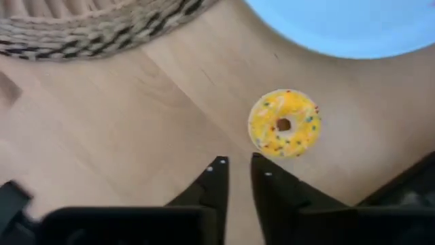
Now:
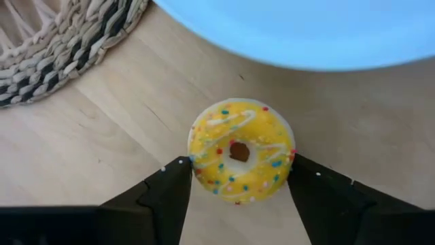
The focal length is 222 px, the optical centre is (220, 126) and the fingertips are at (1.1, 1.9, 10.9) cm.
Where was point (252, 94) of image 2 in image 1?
[280, 68]
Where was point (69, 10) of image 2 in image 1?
out of view
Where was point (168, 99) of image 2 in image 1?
[221, 67]
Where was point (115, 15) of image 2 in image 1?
[194, 0]
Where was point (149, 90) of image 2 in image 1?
[207, 58]
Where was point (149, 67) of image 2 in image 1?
[210, 41]
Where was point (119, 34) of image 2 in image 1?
[193, 14]
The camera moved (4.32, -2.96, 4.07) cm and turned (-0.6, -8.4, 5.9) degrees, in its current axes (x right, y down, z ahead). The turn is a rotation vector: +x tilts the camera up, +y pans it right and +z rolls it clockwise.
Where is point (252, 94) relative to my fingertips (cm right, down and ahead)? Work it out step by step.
Same point in image 1: (280, 68)
Lens distortion: small
With the camera's turn undone = (280, 68) rotated by (0.6, 8.4, -5.9) degrees = (310, 55)
Shift in x = 310 − 252 = 58 px
Pixels from centre = 310 − 220 = 90 px
Depth = (focal length × move right − pixels from centre × move ahead) ÷ shift = (222 × 4.32 − 90 × 4.07) ÷ 58 = (959.04 − 366.3) ÷ 58 = 592.74 ÷ 58 = 10.2 cm
Right of the camera = (x − centre x) × depth ÷ focal length = (252 − 220) × 10.2 ÷ 222 = 1.5 cm
Down from the camera = (y − centre y) × depth ÷ focal length = (94 − 126) × 10.2 ÷ 222 = -1.5 cm
Offset = (right, down, depth) − fingertips = (1.5, -1.5, 10.2) − (1.1, 1.9, 10.9) = (0.4, -3.4, -0.7) cm
If I closed now, would that point be between the fingertips? no
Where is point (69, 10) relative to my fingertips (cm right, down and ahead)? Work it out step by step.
Same point in image 1: out of view, so can't triangulate
Estimated depth ≈ 10.7 cm
Right of the camera = (x − centre x) × depth ÷ focal length = (69 − 220) × 10.7 ÷ 222 = -7.3 cm
Down from the camera = (y − centre y) × depth ÷ focal length = (10 − 126) × 10.7 ÷ 222 = -5.6 cm
Offset = (right, down, depth) − fingertips = (-7.3, -5.6, 10.7) − (1.1, 1.9, 10.9) = (-8.4, -7.5, -0.2) cm
If I closed now, would that point be between the fingertips? no
